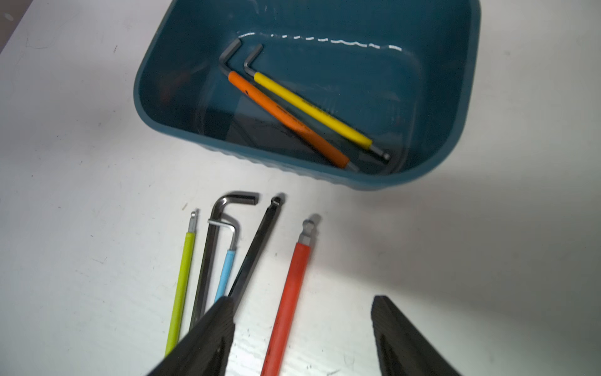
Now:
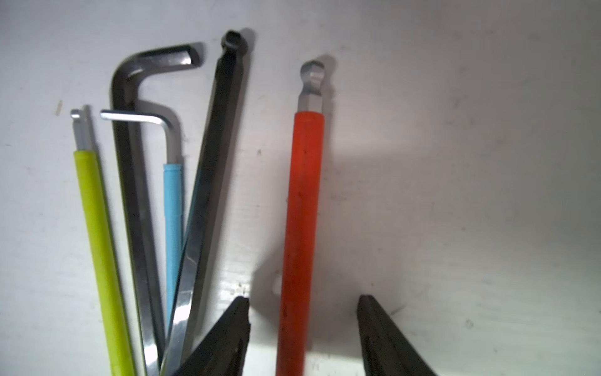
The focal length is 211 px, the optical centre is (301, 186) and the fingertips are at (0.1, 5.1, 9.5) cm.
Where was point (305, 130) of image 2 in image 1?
[299, 253]
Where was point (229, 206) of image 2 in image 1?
[254, 280]
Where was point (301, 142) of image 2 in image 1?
[296, 258]
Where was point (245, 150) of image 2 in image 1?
[269, 251]
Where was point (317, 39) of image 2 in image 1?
[315, 206]
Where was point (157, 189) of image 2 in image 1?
[219, 261]
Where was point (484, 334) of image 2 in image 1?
out of view
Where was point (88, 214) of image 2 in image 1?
[182, 266]
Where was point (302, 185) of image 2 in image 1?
[293, 279]
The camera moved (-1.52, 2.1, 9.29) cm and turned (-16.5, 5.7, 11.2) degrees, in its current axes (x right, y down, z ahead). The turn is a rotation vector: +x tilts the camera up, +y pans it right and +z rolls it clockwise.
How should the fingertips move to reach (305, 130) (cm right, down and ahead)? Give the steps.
In image 1: (299, 253)
Lens distortion: small, but non-square pixels can throw off triangulation
Estimated depth ≈ 8.4 cm
Right of the camera = (x - centre x) × depth / focal length = (305 - 301) × 8.4 / 211 = 0.2 cm
Down from the camera = (y - centre y) × depth / focal length = (130 - 186) × 8.4 / 211 = -2.2 cm
From the fingertips = (right, down, depth) - fingertips = (0.2, -2.2, 8.4) - (0.1, 5.1, 9.5) = (0.1, -7.3, -1.1) cm
Between the fingers? no
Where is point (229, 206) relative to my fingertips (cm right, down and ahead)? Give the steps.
In image 1: (254, 280)
Lens distortion: small, but non-square pixels can throw off triangulation
Estimated depth ≈ 9.9 cm
Right of the camera = (x - centre x) × depth / focal length = (229 - 301) × 9.9 / 211 = -3.4 cm
Down from the camera = (y - centre y) × depth / focal length = (206 - 186) × 9.9 / 211 = 0.9 cm
From the fingertips = (right, down, depth) - fingertips = (-3.4, 0.9, 9.9) - (0.1, 5.1, 9.5) = (-3.5, -4.2, 0.4) cm
Between the fingers? no
